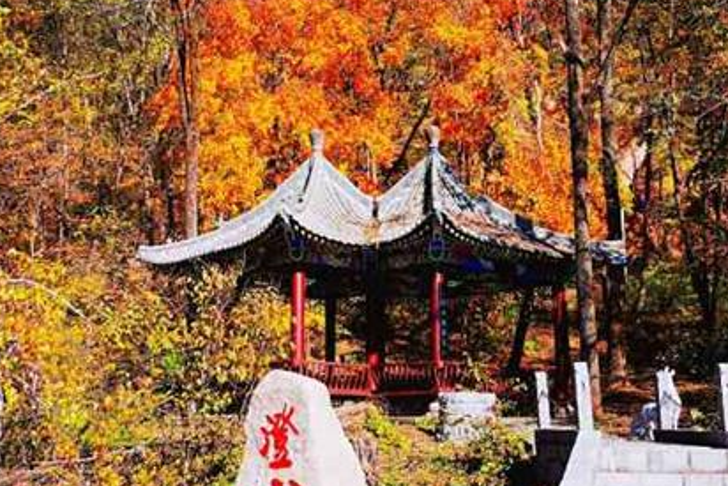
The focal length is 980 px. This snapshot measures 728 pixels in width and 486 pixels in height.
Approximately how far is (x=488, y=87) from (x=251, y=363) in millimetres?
16261

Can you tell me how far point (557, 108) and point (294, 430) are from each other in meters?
22.7

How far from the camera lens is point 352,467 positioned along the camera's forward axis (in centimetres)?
761

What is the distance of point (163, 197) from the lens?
27.5m

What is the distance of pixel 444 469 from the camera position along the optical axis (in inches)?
501

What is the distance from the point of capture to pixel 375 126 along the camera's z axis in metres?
25.8

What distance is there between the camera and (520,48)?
26.2 meters

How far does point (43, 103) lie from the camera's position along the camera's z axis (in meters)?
15.5

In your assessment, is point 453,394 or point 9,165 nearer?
point 453,394

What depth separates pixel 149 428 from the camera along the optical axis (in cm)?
989

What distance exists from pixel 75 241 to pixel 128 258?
3.54 m

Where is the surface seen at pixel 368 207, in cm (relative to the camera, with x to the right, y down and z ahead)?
(9, -68, 1906)

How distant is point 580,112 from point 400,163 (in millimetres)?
10690

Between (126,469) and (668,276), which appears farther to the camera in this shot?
(668,276)

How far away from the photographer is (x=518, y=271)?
18.2 metres

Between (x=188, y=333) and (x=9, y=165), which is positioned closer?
(x=188, y=333)

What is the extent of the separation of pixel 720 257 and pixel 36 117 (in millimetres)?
13506

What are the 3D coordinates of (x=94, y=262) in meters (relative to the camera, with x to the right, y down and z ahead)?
(-5.29, 0.38, 19.24)

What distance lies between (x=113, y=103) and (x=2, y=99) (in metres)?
18.6

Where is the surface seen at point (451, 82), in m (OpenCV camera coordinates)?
(2.27, -4.16, 25.56)

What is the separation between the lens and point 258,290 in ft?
41.7

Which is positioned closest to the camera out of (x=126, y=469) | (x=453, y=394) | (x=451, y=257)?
(x=126, y=469)

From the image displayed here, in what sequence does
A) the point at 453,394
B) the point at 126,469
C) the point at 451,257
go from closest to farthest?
the point at 126,469, the point at 453,394, the point at 451,257
